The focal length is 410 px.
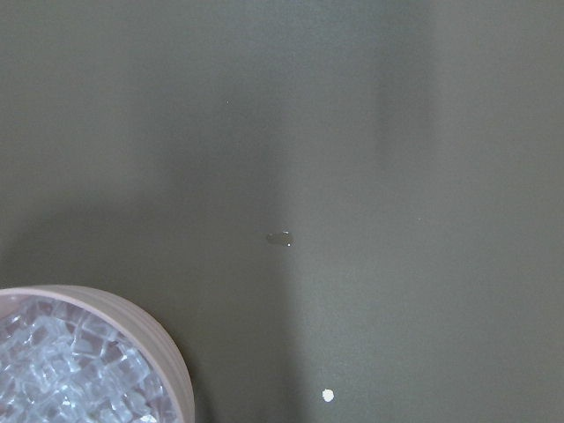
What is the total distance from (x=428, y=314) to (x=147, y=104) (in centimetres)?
28.1

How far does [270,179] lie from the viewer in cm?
32.5

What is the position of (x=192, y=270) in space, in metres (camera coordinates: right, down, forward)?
(-0.075, 0.050, 0.338)

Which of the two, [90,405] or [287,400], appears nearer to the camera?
[90,405]

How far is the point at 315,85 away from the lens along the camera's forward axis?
1.038 feet

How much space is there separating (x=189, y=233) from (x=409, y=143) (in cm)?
18.9

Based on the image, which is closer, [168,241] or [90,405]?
[90,405]

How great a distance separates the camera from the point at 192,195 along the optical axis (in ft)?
1.091

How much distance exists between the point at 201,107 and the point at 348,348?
227 mm

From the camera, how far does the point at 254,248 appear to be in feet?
1.087

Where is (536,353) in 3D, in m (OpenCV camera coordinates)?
(0.198, 0.112, 0.317)

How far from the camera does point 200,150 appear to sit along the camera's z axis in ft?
1.079

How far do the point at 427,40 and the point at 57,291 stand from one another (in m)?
0.311

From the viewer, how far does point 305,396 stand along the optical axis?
337 mm

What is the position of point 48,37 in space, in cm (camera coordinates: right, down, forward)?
(-19.2, -14.2, 33.3)

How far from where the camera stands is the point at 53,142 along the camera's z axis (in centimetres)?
34.0

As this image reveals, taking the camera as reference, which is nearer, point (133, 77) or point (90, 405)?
point (90, 405)

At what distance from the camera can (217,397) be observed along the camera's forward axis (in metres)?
0.344

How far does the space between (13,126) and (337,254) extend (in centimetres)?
29.1

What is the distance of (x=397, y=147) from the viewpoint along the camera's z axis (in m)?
0.314

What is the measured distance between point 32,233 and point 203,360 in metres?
0.182
